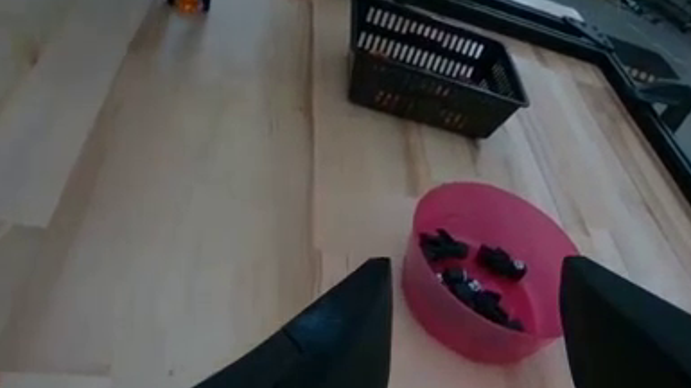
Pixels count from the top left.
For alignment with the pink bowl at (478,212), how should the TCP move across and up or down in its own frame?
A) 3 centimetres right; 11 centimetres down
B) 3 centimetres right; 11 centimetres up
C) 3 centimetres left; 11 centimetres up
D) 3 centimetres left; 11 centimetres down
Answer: A) 3 centimetres right; 11 centimetres down
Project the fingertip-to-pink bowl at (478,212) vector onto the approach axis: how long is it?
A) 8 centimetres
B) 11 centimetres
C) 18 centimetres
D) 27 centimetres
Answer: D) 27 centimetres
